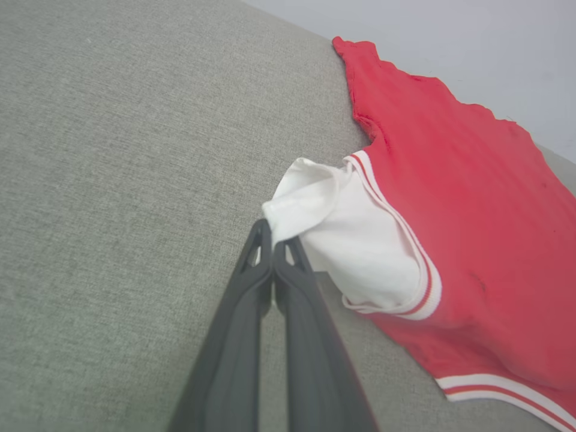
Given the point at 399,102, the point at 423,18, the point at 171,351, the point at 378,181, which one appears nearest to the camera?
the point at 171,351

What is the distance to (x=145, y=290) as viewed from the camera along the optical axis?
15.0 cm

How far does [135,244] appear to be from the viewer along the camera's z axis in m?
0.158

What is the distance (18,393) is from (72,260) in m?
0.059

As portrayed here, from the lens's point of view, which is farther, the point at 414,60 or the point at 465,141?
the point at 414,60

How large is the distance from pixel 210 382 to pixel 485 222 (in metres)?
0.294

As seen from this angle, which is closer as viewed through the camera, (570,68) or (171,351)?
(171,351)

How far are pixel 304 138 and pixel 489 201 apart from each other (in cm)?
20.0

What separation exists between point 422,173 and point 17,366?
11.84 inches

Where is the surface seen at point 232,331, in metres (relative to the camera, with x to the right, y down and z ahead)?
(-0.012, 0.025, 0.063)

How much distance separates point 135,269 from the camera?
0.501 feet

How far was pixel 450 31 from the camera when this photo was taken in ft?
1.865

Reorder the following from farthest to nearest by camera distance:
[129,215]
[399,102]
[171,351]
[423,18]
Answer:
[423,18] > [399,102] > [129,215] > [171,351]

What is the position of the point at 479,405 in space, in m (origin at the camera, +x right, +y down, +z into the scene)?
(0.123, 0.122, 0.187)

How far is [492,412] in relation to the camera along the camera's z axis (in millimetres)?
188

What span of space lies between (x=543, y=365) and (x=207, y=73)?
0.342 meters

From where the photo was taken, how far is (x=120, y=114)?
193 mm

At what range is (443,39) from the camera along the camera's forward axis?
581mm

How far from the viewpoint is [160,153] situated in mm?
188

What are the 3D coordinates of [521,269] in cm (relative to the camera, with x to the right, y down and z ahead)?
(20.7, 4.7, 25.7)

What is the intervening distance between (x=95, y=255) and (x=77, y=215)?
25mm

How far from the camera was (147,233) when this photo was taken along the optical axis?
0.162 metres

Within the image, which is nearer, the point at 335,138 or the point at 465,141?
the point at 335,138
